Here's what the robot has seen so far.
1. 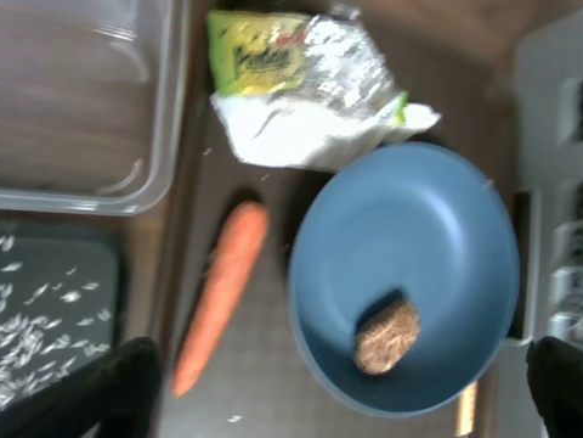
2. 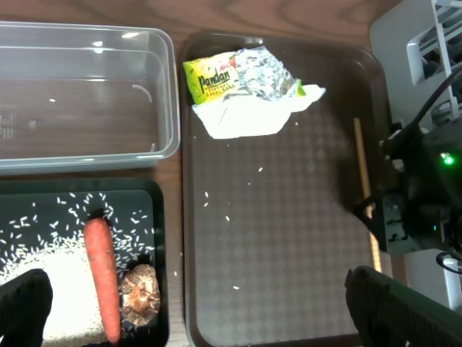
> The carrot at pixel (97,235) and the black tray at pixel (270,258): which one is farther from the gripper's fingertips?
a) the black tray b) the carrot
a
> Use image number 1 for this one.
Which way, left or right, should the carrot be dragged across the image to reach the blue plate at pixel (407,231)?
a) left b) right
b
